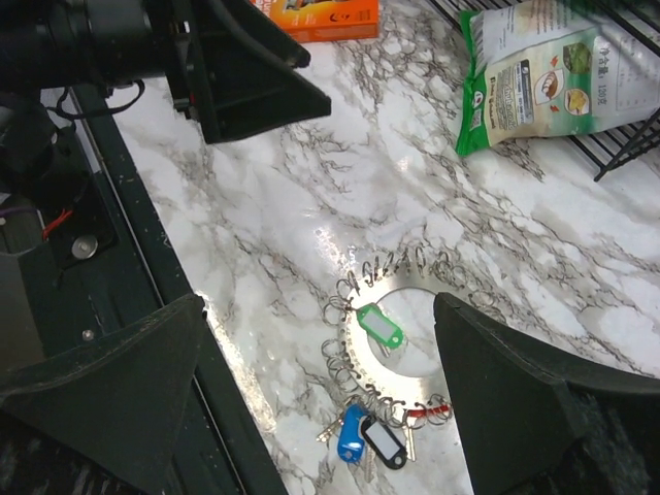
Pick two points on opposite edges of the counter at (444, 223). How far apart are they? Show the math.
Real size ≈ 42.3 cm
Endpoints: (221, 328), (584, 159)
Apparent size = √((584 - 221)² + (328 - 159)²) = 400 px
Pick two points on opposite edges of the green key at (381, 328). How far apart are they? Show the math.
Real size ≈ 5.1 cm
Endpoints: (360, 309), (399, 345)
Apparent size = √((399 - 360)² + (345 - 309)²) = 53 px
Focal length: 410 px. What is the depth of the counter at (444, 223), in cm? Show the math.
Distance from the camera = focal length · real size / apparent size = 410 · 42.3 / 400 = 43.4 cm
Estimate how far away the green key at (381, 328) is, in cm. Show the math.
Distance from the camera = focal length · real size / apparent size = 410 · 5.1 / 53 = 39.5 cm
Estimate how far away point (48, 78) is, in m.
0.244
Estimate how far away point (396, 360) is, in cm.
37.6
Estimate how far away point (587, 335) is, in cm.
36.6
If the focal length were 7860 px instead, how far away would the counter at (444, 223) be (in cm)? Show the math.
Distance from the camera = focal length · real size / apparent size = 7860 · 42.3 / 400 = 831.2 cm
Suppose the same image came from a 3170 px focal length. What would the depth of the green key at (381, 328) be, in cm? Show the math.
Distance from the camera = focal length · real size / apparent size = 3170 · 5.1 / 53 = 305.0 cm
